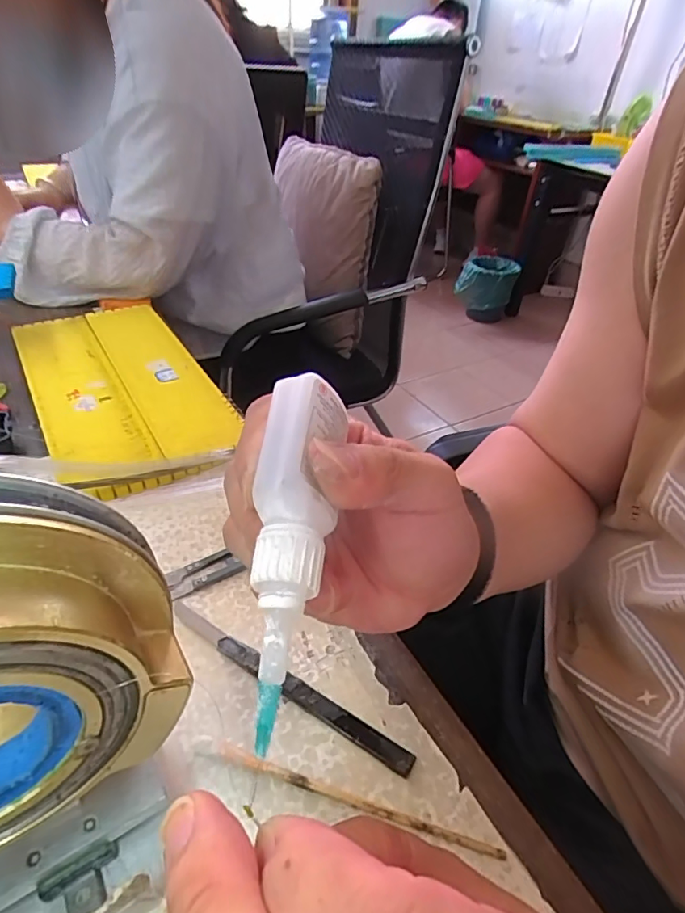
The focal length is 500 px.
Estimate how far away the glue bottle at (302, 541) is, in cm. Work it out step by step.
Edge pixels: (311, 373), (263, 758)
Real span ≈ 12.1 cm
Span in pixels = √((311 − 263)² + (758 − 373)²) = 388 px
Depth = focal length × real span ÷ span in pixels = 500 × 12.1 ÷ 388 = 15.6 cm
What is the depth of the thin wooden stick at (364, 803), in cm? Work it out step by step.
Edge pixels: (221, 750), (506, 859)
Real span ≈ 14.9 cm
Span in pixels = √((506 − 221)² + (859 − 750)²) = 305 px
Depth = focal length × real span ÷ span in pixels = 500 × 14.9 ÷ 305 = 24.4 cm
